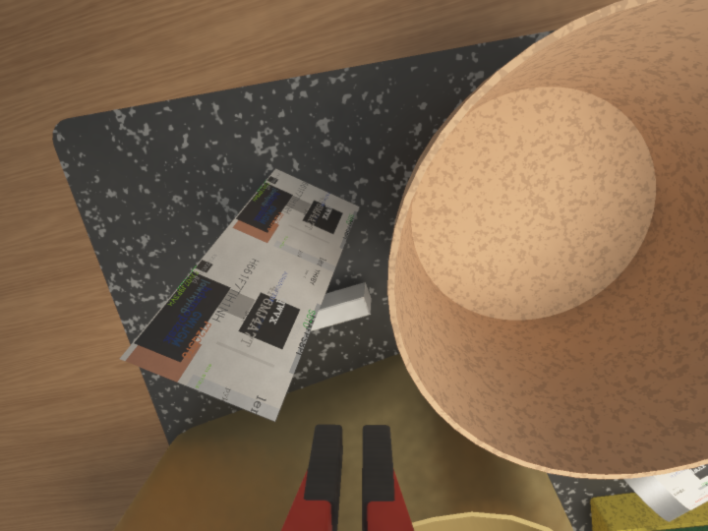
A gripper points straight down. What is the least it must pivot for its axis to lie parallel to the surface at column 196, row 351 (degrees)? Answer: roughly 22 deg
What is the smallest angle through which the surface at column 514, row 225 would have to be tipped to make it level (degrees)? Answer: roughly 0 deg
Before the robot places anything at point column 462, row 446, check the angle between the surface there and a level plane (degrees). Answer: roughly 90 deg
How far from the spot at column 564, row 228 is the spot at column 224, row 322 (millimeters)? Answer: roughly 211 millimetres
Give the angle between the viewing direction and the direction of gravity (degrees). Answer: roughly 20 deg
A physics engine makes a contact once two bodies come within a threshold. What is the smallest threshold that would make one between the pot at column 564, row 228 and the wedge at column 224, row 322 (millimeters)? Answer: roughly 32 millimetres
